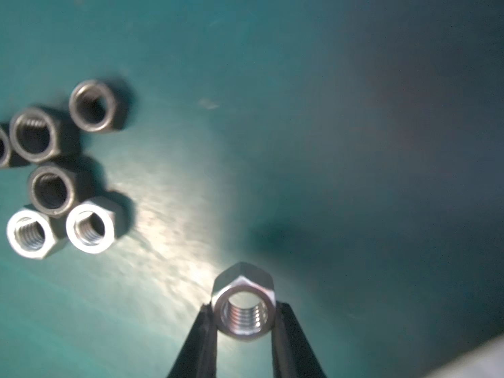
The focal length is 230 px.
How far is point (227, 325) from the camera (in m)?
0.09
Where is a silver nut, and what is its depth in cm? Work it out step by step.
Position in the image: (246, 324)
Endpoints: (211, 298), (276, 304)
Size in the image = √((276 - 211)² + (304 - 298)²) = 65 px
Actual size ≈ 2.4 cm
Depth = focal length × actual size / size in the image = 230 × 2.4 / 65 = 8.5 cm
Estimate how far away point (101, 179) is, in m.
0.12
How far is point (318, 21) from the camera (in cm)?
10.6
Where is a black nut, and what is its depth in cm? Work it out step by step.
Position in the image: (58, 186)
Endpoints: (52, 216), (65, 167)
Size in the image = √((65 - 52)² + (216 - 167)²) = 51 px
Actual size ≈ 2.4 cm
Depth = focal length × actual size / size in the image = 230 × 2.4 / 51 = 10.8 cm
